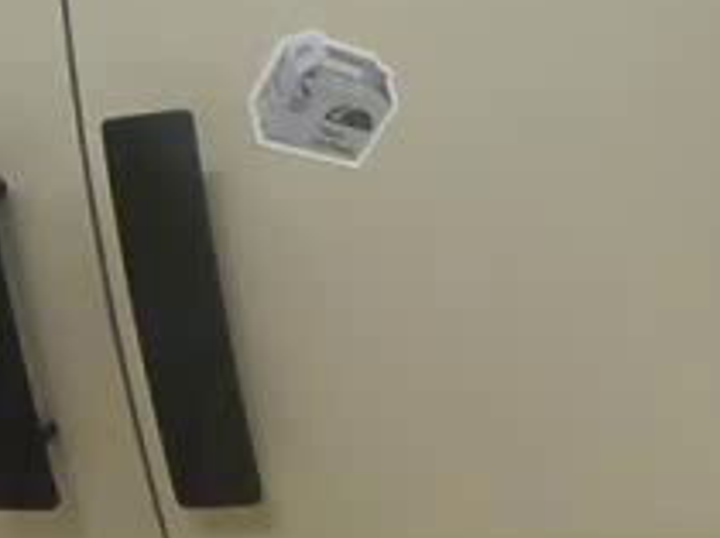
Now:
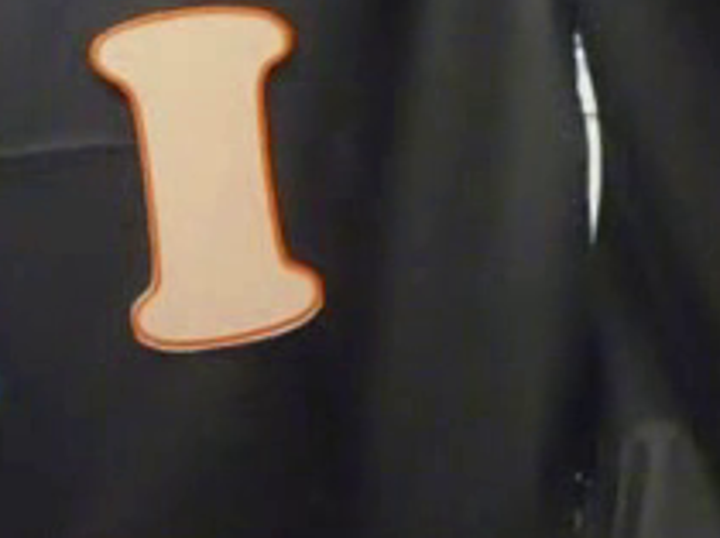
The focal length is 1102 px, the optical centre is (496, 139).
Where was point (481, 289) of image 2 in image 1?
out of view
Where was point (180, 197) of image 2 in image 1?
out of view
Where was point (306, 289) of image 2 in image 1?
out of view
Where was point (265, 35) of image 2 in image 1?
out of view
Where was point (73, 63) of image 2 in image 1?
out of view
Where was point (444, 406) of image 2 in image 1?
out of view
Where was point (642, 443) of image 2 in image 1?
out of view
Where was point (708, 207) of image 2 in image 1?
out of view
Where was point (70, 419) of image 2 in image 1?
out of view
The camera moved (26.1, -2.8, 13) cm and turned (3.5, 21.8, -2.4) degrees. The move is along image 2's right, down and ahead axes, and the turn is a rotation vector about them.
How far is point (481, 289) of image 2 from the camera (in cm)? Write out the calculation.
Match in image 1: out of view, so can't triangulate
Estimated depth ≈ 94.3 cm
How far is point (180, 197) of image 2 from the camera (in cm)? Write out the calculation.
Match in image 1: out of view, so can't triangulate
Estimated depth ≈ 87.5 cm
